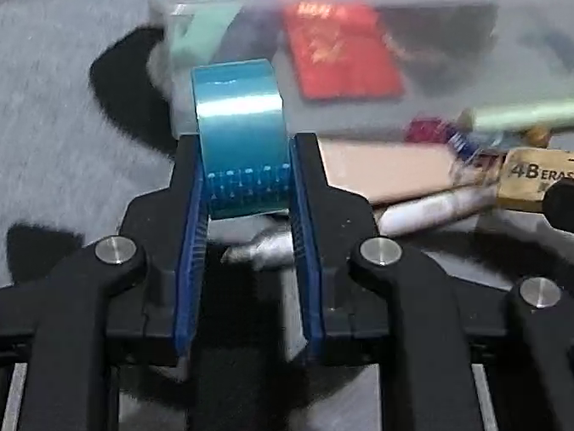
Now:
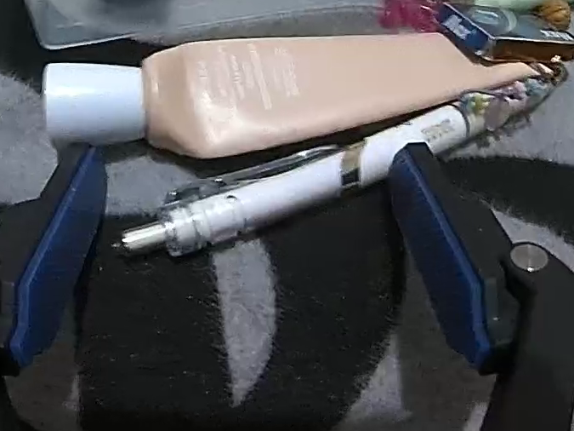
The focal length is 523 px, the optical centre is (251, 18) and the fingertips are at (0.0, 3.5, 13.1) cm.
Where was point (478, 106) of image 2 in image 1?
[464, 196]
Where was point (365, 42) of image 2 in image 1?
[394, 149]
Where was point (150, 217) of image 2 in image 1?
[244, 244]
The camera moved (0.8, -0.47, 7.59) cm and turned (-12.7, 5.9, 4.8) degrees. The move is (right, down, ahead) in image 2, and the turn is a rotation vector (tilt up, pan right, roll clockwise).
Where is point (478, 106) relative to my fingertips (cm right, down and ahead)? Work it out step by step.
Same point in image 1: (464, 196)
Lens distortion: too large to triangulate
Depth by eye ≈ 13.5 cm
Right of the camera ≈ 6.3 cm
Down from the camera ≈ 2.4 cm
Offset = (right, down, depth) - fingertips = (6.3, 2.4, 13.5) - (0.0, 3.5, 13.1) = (6.3, -1.1, 0.4) cm
Between the fingers? no
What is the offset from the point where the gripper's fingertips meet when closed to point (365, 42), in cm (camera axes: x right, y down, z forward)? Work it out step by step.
Same point in image 1: (394, 149)
Lens distortion: too large to triangulate
Depth by eye ≈ 14.8 cm
Right of the camera = (x - centre x) * depth / focal length = (365 - 251) * 14.8 / 523 = 3.2 cm
Down from the camera = (y - centre y) * depth / focal length = (42 - 18) * 14.8 / 523 = 0.7 cm
Offset = (right, down, depth) - fingertips = (3.2, 0.7, 14.8) - (0.0, 3.5, 13.1) = (3.2, -2.8, 1.7) cm
Between the fingers? no
